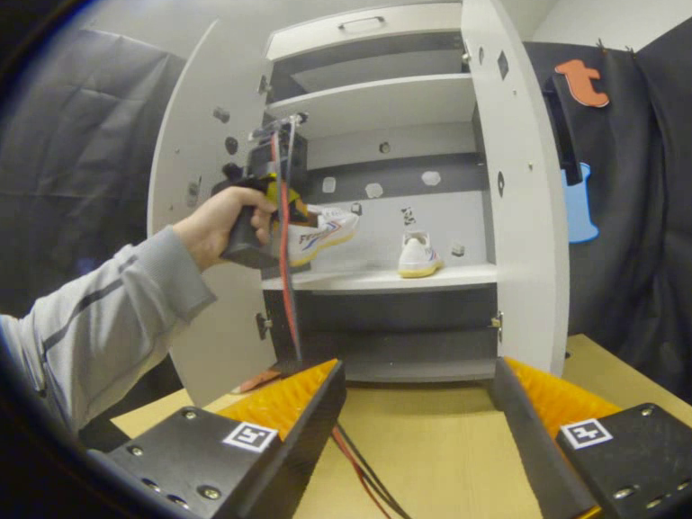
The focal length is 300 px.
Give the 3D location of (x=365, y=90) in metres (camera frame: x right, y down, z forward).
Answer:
(0.019, -0.410, 0.524)

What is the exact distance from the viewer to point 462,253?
71.0 centimetres

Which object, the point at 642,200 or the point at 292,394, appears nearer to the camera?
the point at 292,394

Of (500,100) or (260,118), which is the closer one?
(500,100)

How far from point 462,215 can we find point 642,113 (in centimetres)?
92.8

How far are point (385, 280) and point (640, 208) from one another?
96.6 centimetres

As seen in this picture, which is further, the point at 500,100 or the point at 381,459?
the point at 381,459

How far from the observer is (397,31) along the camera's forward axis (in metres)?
0.458

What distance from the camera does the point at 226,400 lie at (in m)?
0.593

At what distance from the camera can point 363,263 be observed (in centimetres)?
80.7

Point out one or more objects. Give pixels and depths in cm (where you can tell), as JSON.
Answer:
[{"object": "wooden tabletop", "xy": [426, 455], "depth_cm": 36.3}, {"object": "grey sleeve", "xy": [103, 323]}]

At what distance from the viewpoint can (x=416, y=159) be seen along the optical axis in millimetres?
727

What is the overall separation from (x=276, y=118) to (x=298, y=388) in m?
0.720

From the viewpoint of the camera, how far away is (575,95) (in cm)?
64.3

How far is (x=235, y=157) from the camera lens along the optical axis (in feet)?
1.651

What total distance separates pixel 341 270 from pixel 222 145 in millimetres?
506

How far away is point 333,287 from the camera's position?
0.544 metres

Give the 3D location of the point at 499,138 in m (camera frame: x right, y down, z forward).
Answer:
(0.204, -0.192, 0.324)
